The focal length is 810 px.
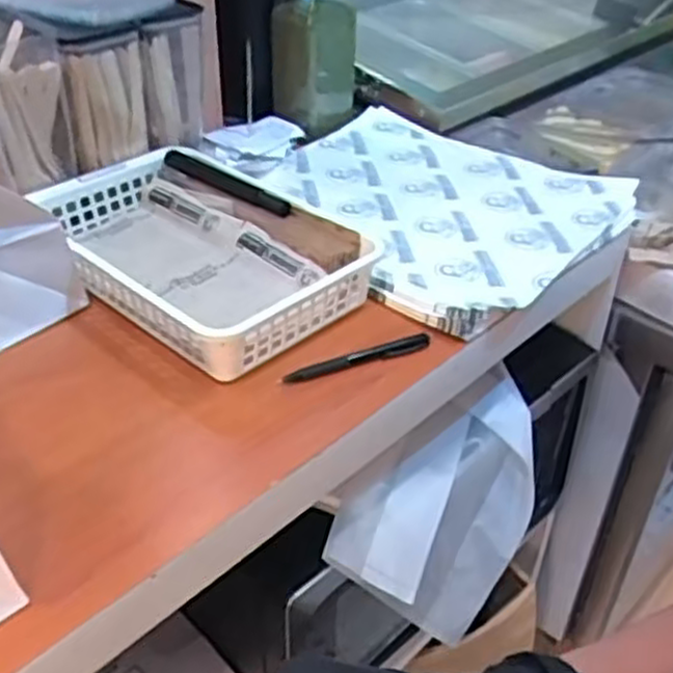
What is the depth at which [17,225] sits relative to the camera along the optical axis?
65.4 cm

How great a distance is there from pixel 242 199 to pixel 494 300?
26.4 centimetres

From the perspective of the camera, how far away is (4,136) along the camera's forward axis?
760 mm

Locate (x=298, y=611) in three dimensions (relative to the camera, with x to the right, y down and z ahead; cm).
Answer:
(-3.3, 23.6, 69.1)

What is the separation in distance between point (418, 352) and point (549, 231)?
0.707 ft

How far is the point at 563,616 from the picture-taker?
126.9cm

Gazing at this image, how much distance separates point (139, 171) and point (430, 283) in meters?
0.327

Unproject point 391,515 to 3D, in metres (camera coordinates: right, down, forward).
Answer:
(0.049, 0.160, 0.721)

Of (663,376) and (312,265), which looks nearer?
(312,265)

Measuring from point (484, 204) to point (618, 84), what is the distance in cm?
53.3

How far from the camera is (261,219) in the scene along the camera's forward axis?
2.532 feet

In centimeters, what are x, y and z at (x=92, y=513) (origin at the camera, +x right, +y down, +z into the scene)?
(-16.0, 11.7, 53.6)

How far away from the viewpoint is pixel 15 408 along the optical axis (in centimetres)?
60.6

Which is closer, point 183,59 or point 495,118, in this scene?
point 183,59

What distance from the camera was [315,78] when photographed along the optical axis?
103.8 cm

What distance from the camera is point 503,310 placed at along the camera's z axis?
0.697 m

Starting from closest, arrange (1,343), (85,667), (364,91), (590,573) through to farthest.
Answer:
(85,667) < (1,343) < (364,91) < (590,573)

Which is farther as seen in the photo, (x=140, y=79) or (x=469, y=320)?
(x=140, y=79)

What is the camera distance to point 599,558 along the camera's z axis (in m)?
1.203

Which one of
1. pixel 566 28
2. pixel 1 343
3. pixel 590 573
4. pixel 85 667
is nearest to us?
pixel 85 667

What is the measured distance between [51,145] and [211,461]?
38.7 cm

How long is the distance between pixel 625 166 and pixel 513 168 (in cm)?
20.0

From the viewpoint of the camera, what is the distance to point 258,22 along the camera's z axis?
96.3 cm
